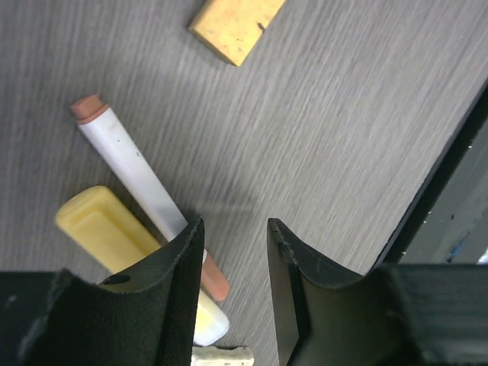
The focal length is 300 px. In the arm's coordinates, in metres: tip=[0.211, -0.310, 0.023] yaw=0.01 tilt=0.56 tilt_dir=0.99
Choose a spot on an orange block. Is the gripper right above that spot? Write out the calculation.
Orange block: pixel (232, 27)
Spot straight below the gripper: (231, 211)
Offset right in the image ≈ -0.004 m
Offset up in the image ≈ 0.086 m
Image right, in the arm's axes = (cos(yaw), sin(yaw)) = (cos(0.01), sin(0.01)) = (1.000, 0.010)
Image up, in the arm's axes = (-sin(yaw), cos(yaw)) = (-0.010, 1.000)
Move = offset right × image right + offset up × image up = -0.004 × (1.000, 0.010) + 0.086 × (-0.010, 1.000) = (-0.005, 0.086) m
Goal = tip + move = (0.211, -0.310) + (-0.005, 0.086) = (0.206, -0.224) m
Length of the move = √((-0.005)² + 0.086²) = 0.086 m
Lined up (within 0.02 m)? 0.086 ≥ 0.02, so no
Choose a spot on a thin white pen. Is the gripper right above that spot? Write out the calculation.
Thin white pen: pixel (130, 168)
Spot straight below the gripper: (231, 211)
Offset right in the image ≈ -0.047 m
Offset up in the image ≈ 0.034 m
Image right, in the arm's axes = (cos(yaw), sin(yaw)) = (cos(0.01), sin(0.01)) = (1.000, 0.010)
Image up, in the arm's axes = (-sin(yaw), cos(yaw)) = (-0.010, 1.000)
Move = offset right × image right + offset up × image up = -0.047 × (1.000, 0.010) + 0.034 × (-0.010, 1.000) = (-0.047, 0.034) m
Goal = tip + move = (0.211, -0.310) + (-0.047, 0.034) = (0.164, -0.276) m
Length of the move = √((-0.047)² + 0.034²) = 0.058 m
Lined up (within 0.02 m)? 0.058 ≥ 0.02, so no
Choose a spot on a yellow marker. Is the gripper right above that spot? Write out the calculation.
Yellow marker: pixel (103, 229)
Spot straight below the gripper: (231, 211)
Offset right in the image ≈ -0.060 m
Offset up in the image ≈ 0.012 m (as if seen from straight overhead; perspective puts the point's pixel below the landing spot)
Image right, in the arm's axes = (cos(yaw), sin(yaw)) = (cos(0.01), sin(0.01)) = (1.000, 0.010)
Image up, in the arm's axes = (-sin(yaw), cos(yaw)) = (-0.010, 1.000)
Move = offset right × image right + offset up × image up = -0.060 × (1.000, 0.010) + 0.012 × (-0.010, 1.000) = (-0.060, 0.011) m
Goal = tip + move = (0.211, -0.310) + (-0.060, 0.011) = (0.151, -0.299) m
Length of the move = √((-0.060)² + 0.011²) = 0.061 m
Lined up (within 0.02 m)? 0.061 ≥ 0.02, so no
